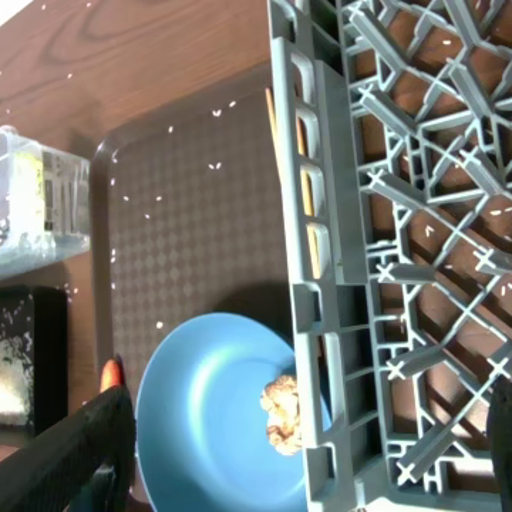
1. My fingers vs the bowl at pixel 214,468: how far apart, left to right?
Left by 93 mm
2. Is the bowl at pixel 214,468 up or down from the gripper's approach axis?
Down
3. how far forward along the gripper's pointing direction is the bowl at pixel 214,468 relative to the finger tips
223 mm
